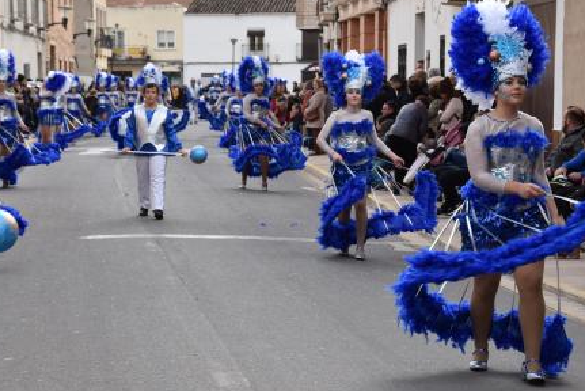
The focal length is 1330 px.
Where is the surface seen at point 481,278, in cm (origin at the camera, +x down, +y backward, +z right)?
(53, -839, 119)

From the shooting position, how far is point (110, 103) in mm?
48286

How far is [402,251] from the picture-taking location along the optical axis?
1504 centimetres

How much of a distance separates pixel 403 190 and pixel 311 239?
4873 mm

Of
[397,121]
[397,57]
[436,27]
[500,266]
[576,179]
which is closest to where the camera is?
[500,266]

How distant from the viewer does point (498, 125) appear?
27.5 feet

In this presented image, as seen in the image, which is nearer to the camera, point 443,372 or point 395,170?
point 443,372

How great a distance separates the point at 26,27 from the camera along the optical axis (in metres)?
58.4

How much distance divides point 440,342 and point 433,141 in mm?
10746

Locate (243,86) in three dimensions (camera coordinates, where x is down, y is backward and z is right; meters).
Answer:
(-1.95, -23.66, -0.87)

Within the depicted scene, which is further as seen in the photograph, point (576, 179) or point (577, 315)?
point (576, 179)

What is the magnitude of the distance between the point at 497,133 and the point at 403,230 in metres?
6.04

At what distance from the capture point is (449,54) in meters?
8.65

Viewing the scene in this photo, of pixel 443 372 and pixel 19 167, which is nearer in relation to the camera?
pixel 443 372

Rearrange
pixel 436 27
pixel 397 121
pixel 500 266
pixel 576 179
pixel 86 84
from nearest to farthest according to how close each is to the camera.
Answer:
pixel 500 266 → pixel 576 179 → pixel 397 121 → pixel 436 27 → pixel 86 84

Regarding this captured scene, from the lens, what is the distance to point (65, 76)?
29.8 meters

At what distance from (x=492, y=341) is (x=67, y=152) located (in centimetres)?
2667

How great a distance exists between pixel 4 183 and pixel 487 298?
617 inches

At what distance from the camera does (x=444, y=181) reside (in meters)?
18.1

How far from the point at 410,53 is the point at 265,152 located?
1092 centimetres

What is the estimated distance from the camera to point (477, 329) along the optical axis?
854 centimetres

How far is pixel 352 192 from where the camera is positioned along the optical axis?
546 inches

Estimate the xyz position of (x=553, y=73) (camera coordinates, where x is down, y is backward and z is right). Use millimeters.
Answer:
(-2004, -22050, 4300)
